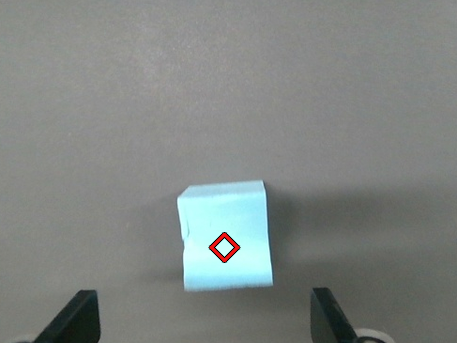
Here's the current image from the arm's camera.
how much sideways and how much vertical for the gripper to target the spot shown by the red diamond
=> 8 millimetres to the right and 12 millimetres up, then it's aligned.
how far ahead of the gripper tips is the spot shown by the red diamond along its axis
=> 62 millimetres from the fingertips.
